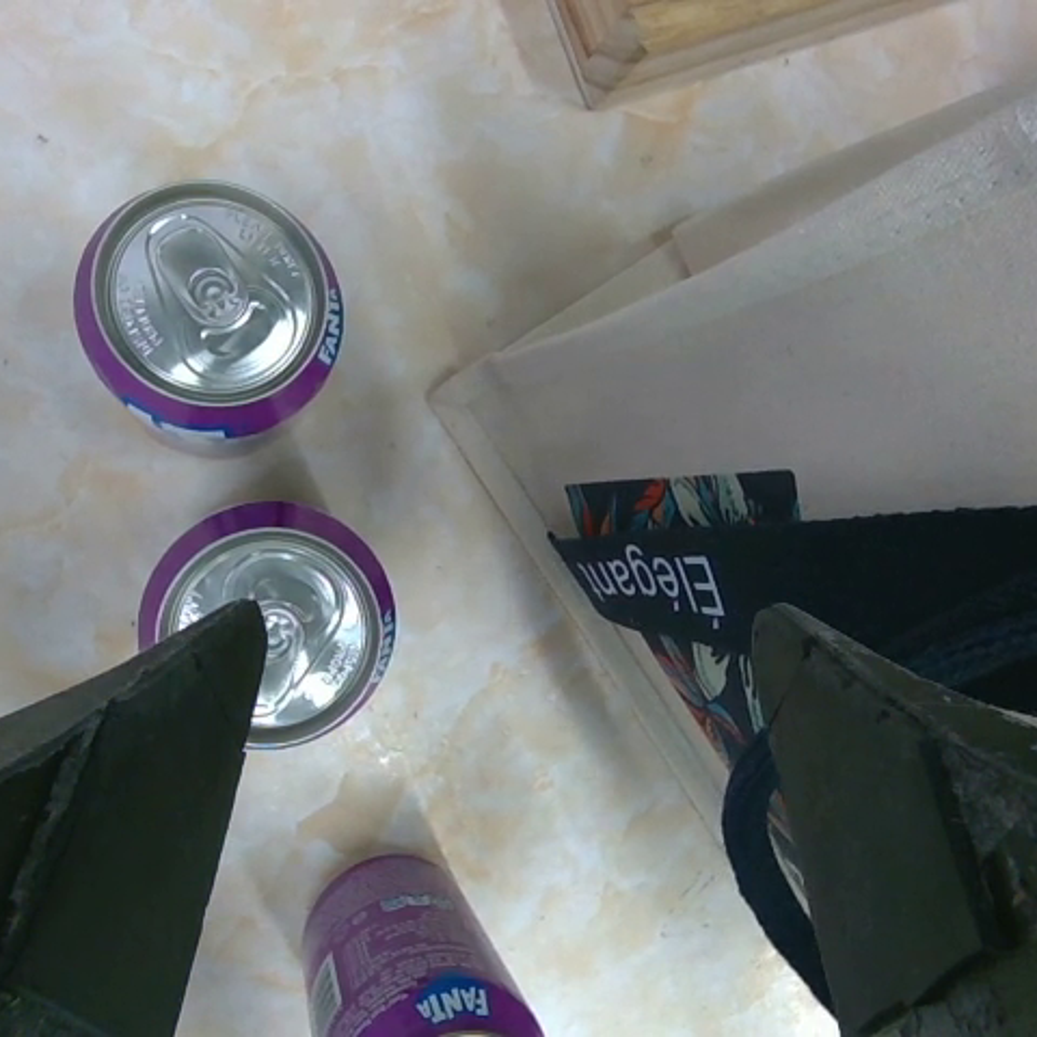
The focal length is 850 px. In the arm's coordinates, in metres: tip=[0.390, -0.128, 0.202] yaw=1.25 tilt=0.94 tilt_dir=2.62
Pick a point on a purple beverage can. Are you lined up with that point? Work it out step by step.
Purple beverage can: at (402, 962)
Going straight down, the gripper lands at: (389, 587)
Gap right in the image ≈ -0.005 m
Gap up in the image ≈ -0.107 m
Image right, in the arm's axes = (cos(yaw), sin(yaw)) = (cos(1.25), sin(1.25)) = (0.315, 0.949)
Image up, in the arm's axes = (-sin(yaw), cos(yaw)) = (-0.949, 0.315)
Move = gap right × image right + gap up × image up = -0.005 × (0.315, 0.949) + (-0.107) × (-0.949, 0.315) = (0.100, -0.038) m
Target = tip + move = (0.390, -0.128) + (0.100, -0.038) = (0.490, -0.166) m
Distance to move = √(0.100² + (-0.038)²) = 0.107 m
Lined up (within 0.02 m)? 0.107 ≥ 0.02, so no
